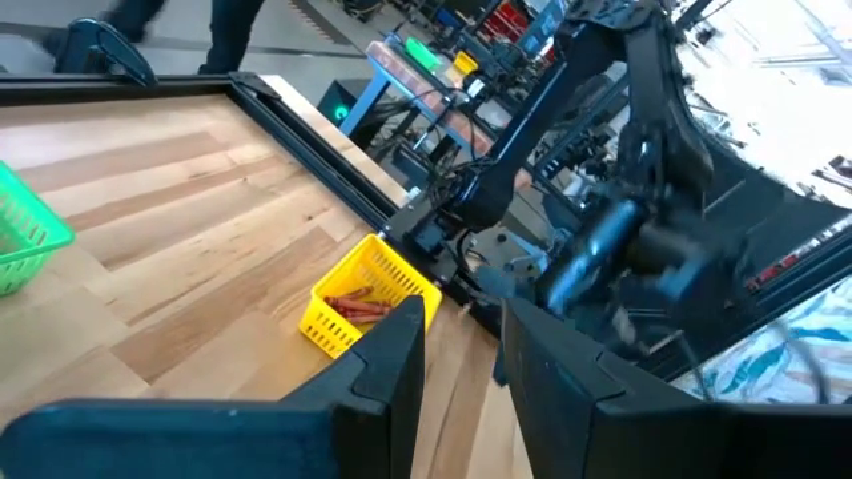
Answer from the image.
Looking at this frame, how far are the fingertips from the green bin seen at (36, 233)?
A. 96 mm
B. 173 mm
C. 565 mm
D. 313 mm
D
